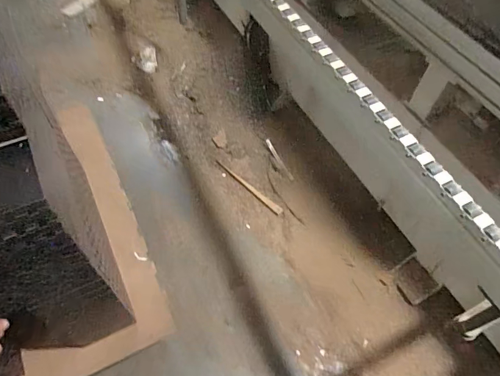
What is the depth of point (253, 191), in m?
1.754
